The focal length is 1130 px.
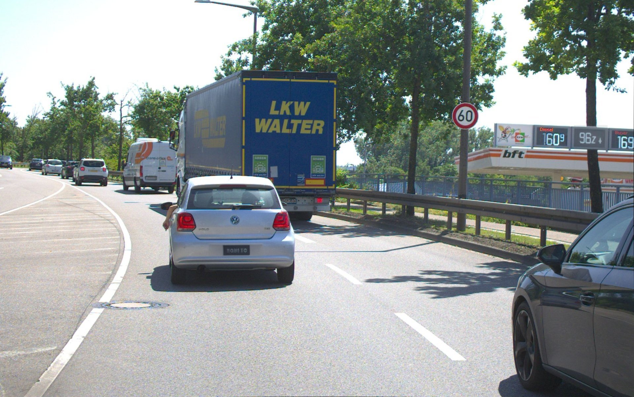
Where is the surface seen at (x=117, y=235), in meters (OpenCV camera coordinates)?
(-4.27, 0.88, 24.49)

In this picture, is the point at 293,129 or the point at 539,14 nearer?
the point at 539,14

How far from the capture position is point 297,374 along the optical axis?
8.72m

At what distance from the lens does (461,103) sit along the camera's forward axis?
2863cm

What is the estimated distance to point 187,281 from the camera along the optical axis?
581 inches

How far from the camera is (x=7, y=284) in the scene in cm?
1484

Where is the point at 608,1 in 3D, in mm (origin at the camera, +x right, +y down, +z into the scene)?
(4972, -3241, 19139)

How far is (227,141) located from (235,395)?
2602 cm

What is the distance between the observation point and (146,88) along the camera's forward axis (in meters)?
78.0

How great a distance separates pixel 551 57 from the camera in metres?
19.9

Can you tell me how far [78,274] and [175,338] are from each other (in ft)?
19.7

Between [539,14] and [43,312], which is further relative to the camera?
[539,14]

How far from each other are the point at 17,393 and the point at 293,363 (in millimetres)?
2258

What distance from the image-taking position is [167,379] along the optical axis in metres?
8.52

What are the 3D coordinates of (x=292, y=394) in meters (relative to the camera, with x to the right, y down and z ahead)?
(-0.16, 1.38, 7.91)

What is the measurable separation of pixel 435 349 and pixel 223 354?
6.08 feet

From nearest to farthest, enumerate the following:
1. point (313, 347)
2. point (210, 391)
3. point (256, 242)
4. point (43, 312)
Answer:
point (210, 391)
point (313, 347)
point (43, 312)
point (256, 242)

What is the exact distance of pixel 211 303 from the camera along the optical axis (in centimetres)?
1309

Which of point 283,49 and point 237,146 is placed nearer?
point 237,146

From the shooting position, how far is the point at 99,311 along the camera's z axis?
482 inches

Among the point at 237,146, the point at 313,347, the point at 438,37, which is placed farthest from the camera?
the point at 237,146

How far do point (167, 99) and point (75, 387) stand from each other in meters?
70.6

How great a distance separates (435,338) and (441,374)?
6.10 feet
